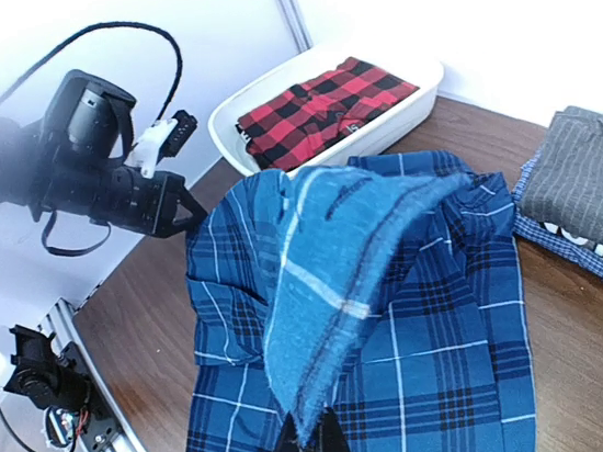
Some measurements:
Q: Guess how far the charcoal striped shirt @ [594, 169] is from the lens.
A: roughly 31.5 centimetres
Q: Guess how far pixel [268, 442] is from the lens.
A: roughly 33.8 centimetres
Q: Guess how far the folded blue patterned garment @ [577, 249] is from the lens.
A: roughly 33.7 centimetres
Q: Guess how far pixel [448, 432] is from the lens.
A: roughly 29.4 centimetres
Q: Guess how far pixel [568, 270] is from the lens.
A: roughly 35.1 centimetres
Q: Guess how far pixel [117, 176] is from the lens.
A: roughly 31.6 centimetres
